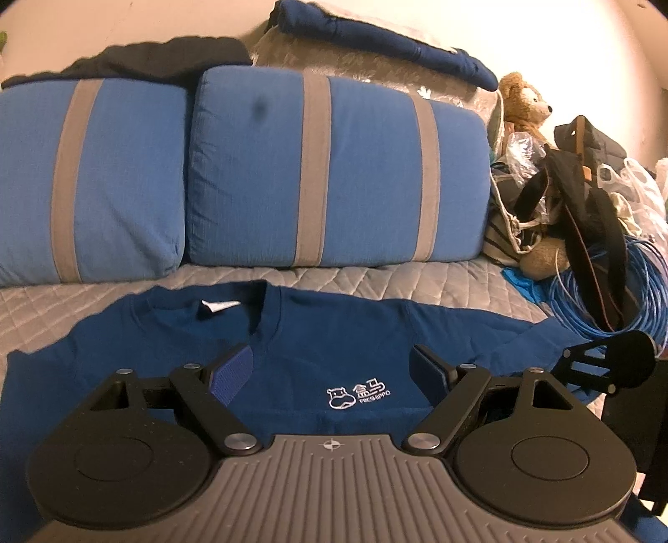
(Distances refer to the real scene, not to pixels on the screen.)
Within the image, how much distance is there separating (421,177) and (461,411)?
500 millimetres

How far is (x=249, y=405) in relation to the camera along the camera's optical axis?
24.6 cm

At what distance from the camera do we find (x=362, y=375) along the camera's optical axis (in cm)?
30.5

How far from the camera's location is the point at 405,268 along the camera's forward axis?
50.9 cm

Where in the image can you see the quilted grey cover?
(375, 275)

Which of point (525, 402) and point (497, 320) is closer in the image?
point (525, 402)

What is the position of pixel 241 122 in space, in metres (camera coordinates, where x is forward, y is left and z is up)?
(0.392, 0.132, 0.226)

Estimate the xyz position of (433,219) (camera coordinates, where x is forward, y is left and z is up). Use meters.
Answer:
(0.537, -0.185, 0.107)

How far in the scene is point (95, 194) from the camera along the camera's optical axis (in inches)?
12.49

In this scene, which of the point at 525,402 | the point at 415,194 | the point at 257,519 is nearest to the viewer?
the point at 257,519

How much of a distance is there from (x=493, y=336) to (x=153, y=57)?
2.274 ft

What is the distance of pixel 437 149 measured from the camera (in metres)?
0.507

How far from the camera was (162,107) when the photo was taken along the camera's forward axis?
0.359 meters

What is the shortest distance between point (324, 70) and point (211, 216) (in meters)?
0.371

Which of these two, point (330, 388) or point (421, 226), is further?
point (421, 226)

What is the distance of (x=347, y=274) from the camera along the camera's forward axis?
1.633 feet

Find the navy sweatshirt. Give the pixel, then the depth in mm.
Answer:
(334, 346), 338 mm

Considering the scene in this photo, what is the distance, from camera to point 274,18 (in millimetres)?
488

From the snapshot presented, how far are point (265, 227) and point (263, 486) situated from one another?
420 millimetres
